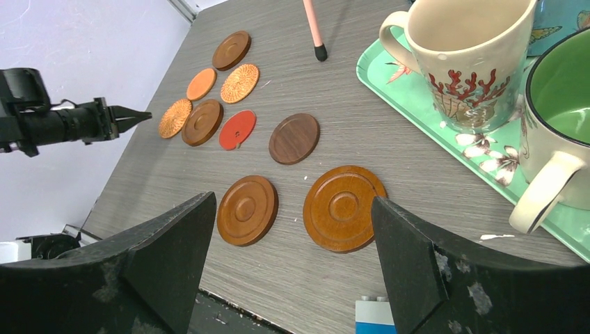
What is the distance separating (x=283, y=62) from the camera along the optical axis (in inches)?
22.77

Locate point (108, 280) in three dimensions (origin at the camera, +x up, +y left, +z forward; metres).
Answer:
(-0.025, 0.042, 0.067)

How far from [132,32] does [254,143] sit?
0.62 metres

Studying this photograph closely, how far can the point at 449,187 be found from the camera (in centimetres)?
32.3

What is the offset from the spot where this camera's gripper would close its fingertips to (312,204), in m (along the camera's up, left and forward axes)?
(-0.031, -0.024, 0.243)

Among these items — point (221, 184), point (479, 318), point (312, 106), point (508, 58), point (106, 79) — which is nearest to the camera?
point (479, 318)

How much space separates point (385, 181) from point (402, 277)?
269 mm

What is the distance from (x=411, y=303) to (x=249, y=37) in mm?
685

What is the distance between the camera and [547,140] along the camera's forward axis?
20.2 cm

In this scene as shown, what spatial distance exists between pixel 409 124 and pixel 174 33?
2.846ft

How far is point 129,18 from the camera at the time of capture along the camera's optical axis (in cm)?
83.9

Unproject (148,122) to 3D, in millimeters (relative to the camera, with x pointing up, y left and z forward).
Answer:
(117, 382, 770)

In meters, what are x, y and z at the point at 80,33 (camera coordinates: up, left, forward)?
(0.340, 0.545, 0.749)

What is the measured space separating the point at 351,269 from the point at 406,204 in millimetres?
97

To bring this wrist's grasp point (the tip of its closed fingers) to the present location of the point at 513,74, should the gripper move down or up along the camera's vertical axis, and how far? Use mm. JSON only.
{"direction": "up", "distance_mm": 96}

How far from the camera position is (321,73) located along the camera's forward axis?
508 millimetres

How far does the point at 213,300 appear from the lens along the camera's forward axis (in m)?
0.42

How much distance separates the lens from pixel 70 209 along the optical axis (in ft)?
2.51

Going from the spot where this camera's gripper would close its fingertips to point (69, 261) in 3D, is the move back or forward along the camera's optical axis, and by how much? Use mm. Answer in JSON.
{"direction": "back", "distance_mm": 85}

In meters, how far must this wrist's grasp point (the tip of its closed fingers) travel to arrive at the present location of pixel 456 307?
0.09

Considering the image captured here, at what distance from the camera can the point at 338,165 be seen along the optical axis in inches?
16.17

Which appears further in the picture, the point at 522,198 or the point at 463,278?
the point at 522,198

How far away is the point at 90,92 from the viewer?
779 mm

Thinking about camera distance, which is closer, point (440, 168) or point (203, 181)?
point (440, 168)

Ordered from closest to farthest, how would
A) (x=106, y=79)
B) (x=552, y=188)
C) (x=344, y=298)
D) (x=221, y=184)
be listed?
1. (x=552, y=188)
2. (x=344, y=298)
3. (x=221, y=184)
4. (x=106, y=79)

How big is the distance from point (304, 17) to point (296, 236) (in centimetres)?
45.0

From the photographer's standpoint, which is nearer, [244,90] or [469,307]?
[469,307]
